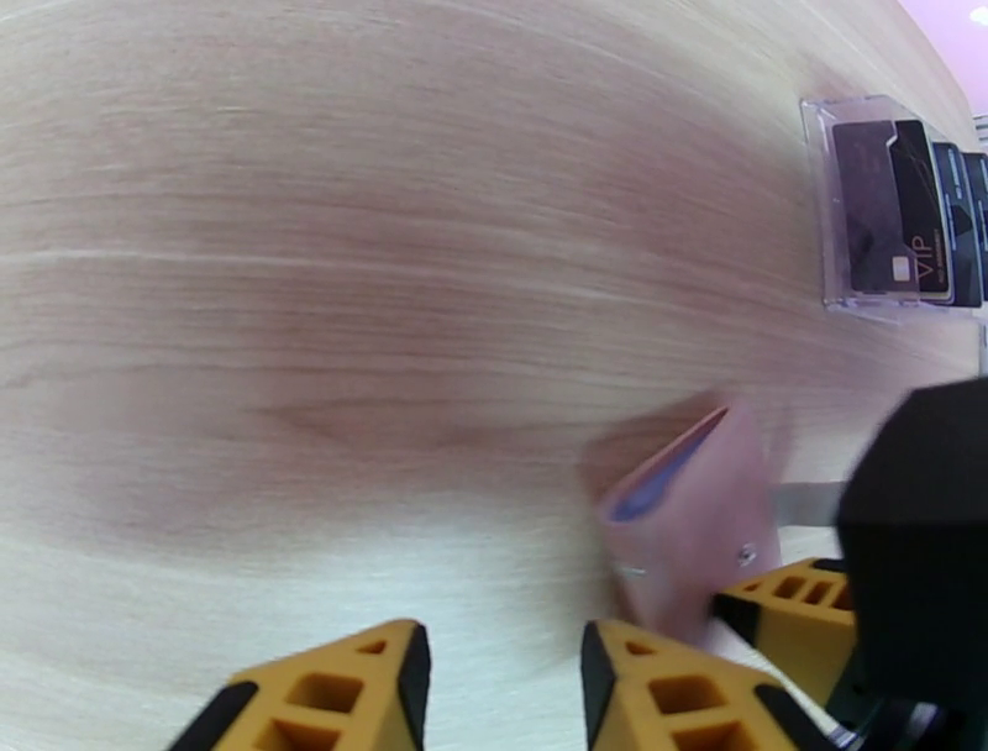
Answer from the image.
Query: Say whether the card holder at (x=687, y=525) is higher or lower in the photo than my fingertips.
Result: Higher.
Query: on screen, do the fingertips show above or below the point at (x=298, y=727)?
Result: Above.
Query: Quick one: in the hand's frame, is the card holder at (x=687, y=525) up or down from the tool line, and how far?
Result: 2.2 centimeters down.
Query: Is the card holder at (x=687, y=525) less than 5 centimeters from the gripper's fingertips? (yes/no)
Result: No.
